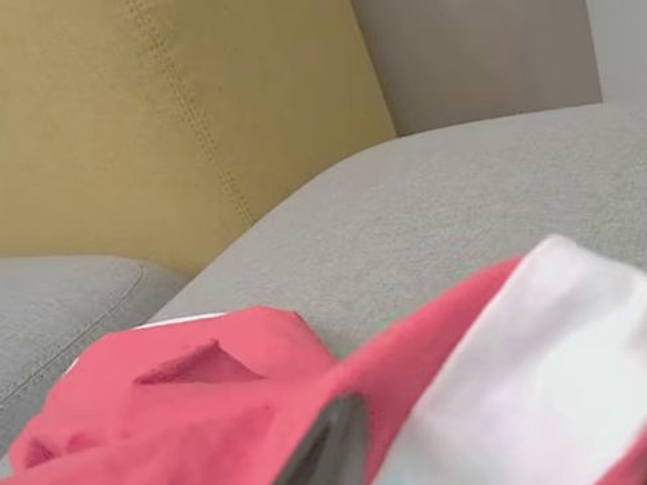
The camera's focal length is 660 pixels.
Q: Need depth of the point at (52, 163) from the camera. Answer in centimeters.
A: 76.1 centimeters.
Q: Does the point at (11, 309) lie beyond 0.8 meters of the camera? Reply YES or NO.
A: NO.
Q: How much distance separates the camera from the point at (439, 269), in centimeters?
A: 31.8 centimeters.
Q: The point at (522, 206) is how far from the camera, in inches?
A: 13.7 inches.
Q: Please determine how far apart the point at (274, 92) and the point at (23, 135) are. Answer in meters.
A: 0.270 meters.
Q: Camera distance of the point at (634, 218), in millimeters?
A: 295 millimeters.
